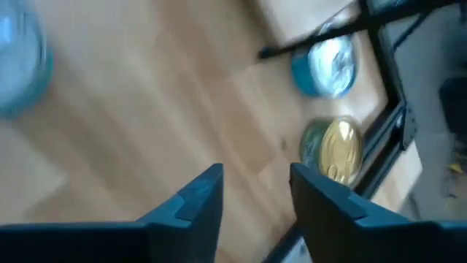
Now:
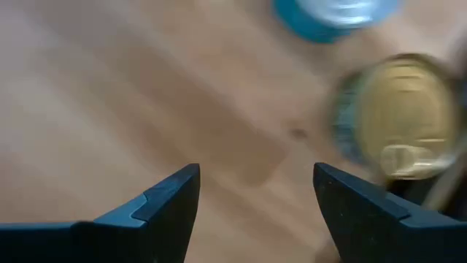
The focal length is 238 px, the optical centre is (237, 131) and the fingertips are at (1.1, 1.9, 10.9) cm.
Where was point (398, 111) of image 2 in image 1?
[338, 148]
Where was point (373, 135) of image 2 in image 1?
[325, 161]
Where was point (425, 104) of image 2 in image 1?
[349, 148]
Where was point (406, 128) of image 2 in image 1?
[339, 159]
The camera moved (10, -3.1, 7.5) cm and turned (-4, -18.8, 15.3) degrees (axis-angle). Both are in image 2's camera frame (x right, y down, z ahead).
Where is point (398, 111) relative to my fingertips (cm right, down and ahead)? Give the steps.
In image 1: (338, 148)
Lens distortion: small
Corrected for the turn = (338, 148) rotated by (4, 18.8, -15.3) degrees = (448, 88)
Shift in x = 448 - 398 = 50 px
Pixels from centre = 448 - 237 = 211 px
Depth = (focal length × move right - pixels from centre × move ahead) / shift = (238 × 10 - 211 × 7.5) / 50 = (2380 - 1582.5) / 50 = 797.5 / 50 = 15.9 cm
Right of the camera = (x - centre x) × depth / focal length = (398 - 237) × 15.9 / 238 = 10.8 cm
Down from the camera = (y - centre y) × depth / focal length = (111 - 131) × 15.9 / 238 = -1.3 cm
From the fingertips = (right, down, depth) - fingertips = (10.8, -1.3, 15.9) - (1.1, 1.9, 10.9) = (9.7, -3.2, 5.0) cm
Is that point where the fingertips would close? no
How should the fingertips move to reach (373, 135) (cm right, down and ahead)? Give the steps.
In image 1: (325, 161)
Lens distortion: small
Corrected for the turn = (325, 161) rotated by (4, 18.8, -15.3) degrees = (433, 108)
Shift in x = 433 - 373 = 60 px
Pixels from centre = 433 - 237 = 196 px
Depth = (focal length × move right - pixels from centre × move ahead) / shift = (238 × 10 - 196 × 7.5) / 60 = (2380 - 1470) / 60 = 910 / 60 = 15.2 cm
Right of the camera = (x - centre x) × depth / focal length = (373 - 237) × 15.2 / 238 = 8.7 cm
Down from the camera = (y - centre y) × depth / focal length = (135 - 131) × 15.2 / 238 = 0.3 cm
From the fingertips = (right, down, depth) - fingertips = (8.7, 0.3, 15.2) - (1.1, 1.9, 10.9) = (7.6, -1.6, 4.3) cm
Is that point where the fingertips would close? no
